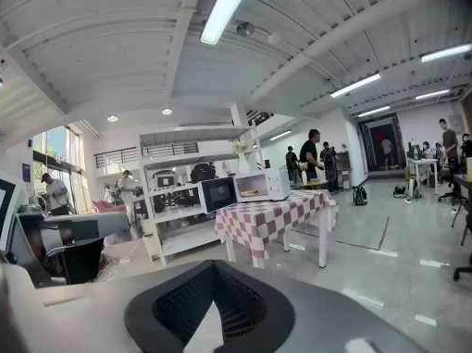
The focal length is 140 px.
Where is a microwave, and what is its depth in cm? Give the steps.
Location: (218, 192)
Opposite edges: (214, 178), (220, 207)
Size in pixels = sqrt((220 - 214)**2 + (207 - 178)**2) = 30 px
True size ~ 23.4 cm
Depth = focal length * true size / size in pixels = 140 * 23.4 / 30 = 109.2 cm
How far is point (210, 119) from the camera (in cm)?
510.0
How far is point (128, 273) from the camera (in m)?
1.63
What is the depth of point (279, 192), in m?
0.96
